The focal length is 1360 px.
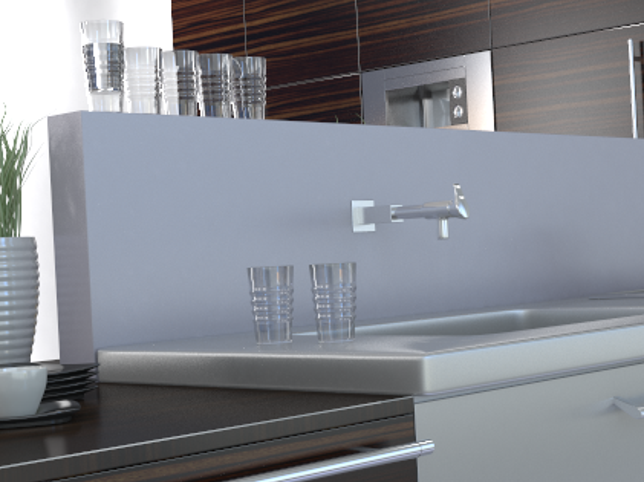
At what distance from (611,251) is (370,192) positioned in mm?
862

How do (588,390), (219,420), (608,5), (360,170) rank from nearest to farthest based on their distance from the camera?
(219,420)
(588,390)
(360,170)
(608,5)

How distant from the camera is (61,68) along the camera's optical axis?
8323mm

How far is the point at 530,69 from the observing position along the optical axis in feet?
18.8

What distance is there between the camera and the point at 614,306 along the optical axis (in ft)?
8.91

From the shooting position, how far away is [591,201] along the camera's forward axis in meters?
3.27

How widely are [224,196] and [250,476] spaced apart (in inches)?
40.4

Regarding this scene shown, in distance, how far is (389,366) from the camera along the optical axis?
178 centimetres

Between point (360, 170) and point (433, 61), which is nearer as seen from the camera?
point (360, 170)

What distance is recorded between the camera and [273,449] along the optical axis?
158 cm

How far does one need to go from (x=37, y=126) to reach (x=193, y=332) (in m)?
6.37

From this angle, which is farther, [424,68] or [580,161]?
[424,68]

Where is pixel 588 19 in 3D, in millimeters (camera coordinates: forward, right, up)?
(5504, 1091, 910)

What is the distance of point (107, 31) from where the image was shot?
233cm

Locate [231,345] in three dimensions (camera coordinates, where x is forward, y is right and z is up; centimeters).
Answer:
(213, -14, -16)

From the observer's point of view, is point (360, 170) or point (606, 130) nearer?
point (360, 170)

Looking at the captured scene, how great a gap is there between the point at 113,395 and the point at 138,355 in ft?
0.58

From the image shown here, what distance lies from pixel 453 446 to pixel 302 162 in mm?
929

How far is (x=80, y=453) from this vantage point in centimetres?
140

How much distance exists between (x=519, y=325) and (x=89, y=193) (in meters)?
1.03

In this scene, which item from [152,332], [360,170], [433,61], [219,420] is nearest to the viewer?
[219,420]

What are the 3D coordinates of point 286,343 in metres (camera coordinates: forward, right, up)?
(2.09, -0.05, -0.16)

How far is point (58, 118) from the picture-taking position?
231 centimetres
